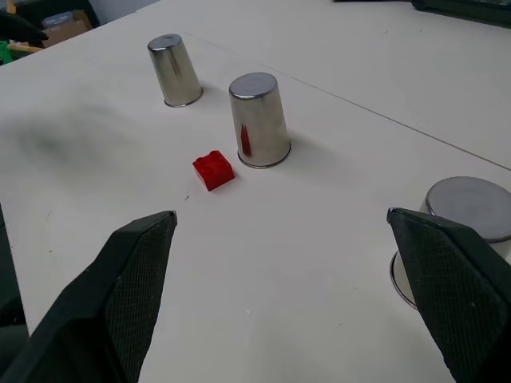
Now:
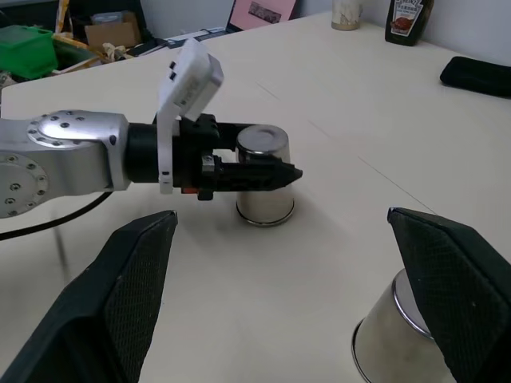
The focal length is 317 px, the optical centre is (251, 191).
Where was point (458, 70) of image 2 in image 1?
out of view
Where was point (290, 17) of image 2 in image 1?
out of view
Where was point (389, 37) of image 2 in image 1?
out of view
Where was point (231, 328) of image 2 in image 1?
[157, 166]
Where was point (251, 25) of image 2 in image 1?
out of view
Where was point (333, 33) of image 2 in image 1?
out of view
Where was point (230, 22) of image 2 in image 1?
out of view
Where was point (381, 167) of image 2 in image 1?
[272, 58]
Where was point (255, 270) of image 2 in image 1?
[174, 135]
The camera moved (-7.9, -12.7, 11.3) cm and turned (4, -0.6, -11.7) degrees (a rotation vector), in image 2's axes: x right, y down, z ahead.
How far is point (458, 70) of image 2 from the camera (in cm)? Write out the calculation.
In image 1: out of view, so can't triangulate
Depth by eye ≈ 50.8 cm
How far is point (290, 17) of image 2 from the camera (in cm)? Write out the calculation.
In image 1: out of view, so can't triangulate
Depth by eye ≈ 90.3 cm
